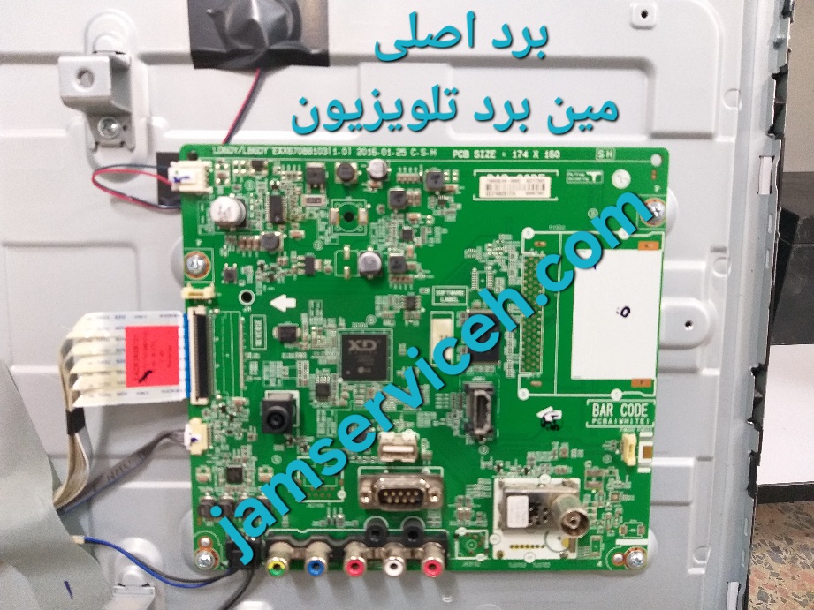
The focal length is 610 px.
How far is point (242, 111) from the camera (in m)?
0.220
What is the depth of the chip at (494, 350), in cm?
22.5
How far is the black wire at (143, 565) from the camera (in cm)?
23.8
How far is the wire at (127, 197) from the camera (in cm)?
22.0
